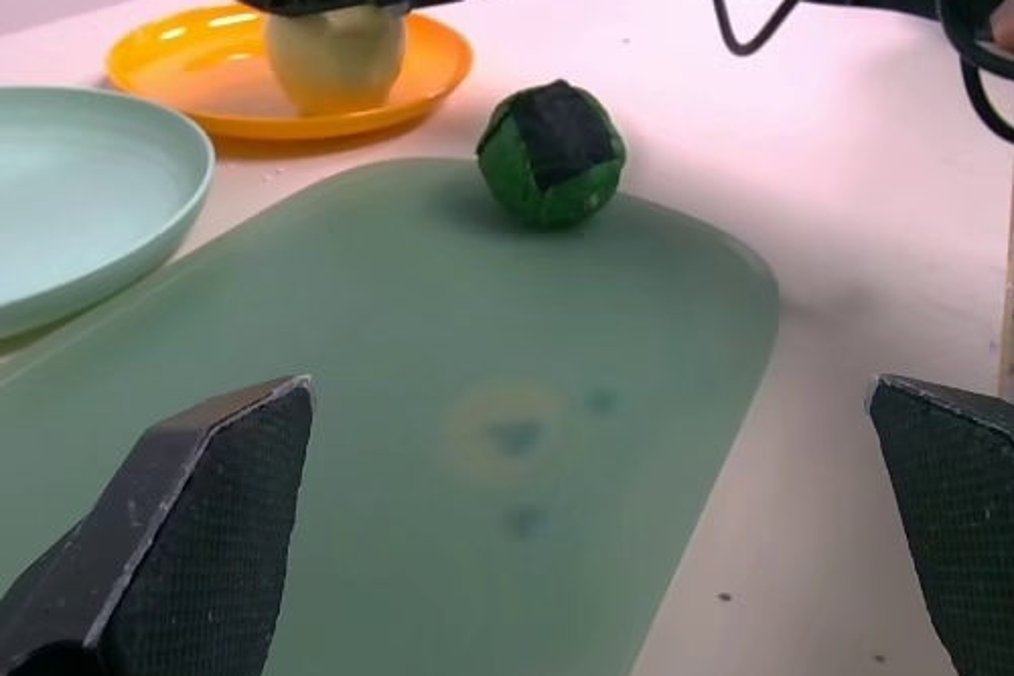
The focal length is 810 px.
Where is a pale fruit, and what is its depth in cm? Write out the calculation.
Position in the image: (337, 61)
Endpoints: (272, 68), (403, 53)
Span in pixels = √((403 − 272)² + (68 − 53)²) = 132 px
Real span ≈ 6.6 cm
Depth = focal length × real span ÷ span in pixels = 810 × 6.6 ÷ 132 = 40.5 cm
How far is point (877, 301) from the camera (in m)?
0.315
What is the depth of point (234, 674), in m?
0.075
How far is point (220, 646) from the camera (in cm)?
7.2
